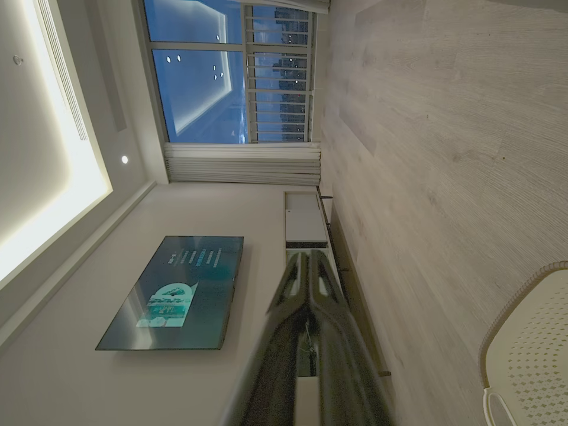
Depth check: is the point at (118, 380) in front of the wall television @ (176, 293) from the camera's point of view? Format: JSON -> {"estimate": true}
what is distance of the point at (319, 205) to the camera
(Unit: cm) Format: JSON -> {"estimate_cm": 270.8}
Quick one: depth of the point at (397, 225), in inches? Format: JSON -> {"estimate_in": 51.7}
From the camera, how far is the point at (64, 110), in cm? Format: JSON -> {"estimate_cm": 319.5}
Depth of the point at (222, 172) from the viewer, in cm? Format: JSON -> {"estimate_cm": 403.8}
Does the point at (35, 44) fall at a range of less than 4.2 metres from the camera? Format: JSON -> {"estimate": true}
